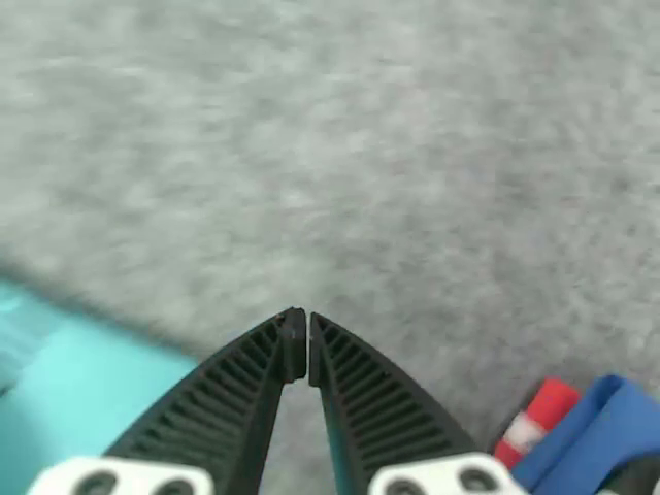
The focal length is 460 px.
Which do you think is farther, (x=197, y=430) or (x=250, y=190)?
(x=250, y=190)

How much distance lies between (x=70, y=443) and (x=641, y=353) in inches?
7.91

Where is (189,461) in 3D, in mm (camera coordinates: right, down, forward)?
(-25, 36, 78)

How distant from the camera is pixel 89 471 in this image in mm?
70

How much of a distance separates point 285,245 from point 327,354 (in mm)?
46

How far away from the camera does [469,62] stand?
0.150 meters

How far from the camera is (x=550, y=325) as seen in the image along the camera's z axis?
16.8 cm

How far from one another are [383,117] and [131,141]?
0.248 ft

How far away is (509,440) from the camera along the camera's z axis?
6.50 inches

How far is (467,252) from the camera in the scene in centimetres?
15.9

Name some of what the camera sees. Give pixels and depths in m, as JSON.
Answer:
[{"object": "red garment", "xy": [536, 414], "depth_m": 0.163}, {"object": "blue garment", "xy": [598, 434], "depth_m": 0.140}]

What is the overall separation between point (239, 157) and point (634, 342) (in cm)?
15.9

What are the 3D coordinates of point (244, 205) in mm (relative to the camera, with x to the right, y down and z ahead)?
(-29, -13, 143)

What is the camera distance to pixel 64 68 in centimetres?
12.9

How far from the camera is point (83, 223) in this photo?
0.136 meters

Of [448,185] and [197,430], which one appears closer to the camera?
[197,430]

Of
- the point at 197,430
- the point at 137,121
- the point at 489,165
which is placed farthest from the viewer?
the point at 489,165

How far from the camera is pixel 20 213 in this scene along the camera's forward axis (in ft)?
0.434
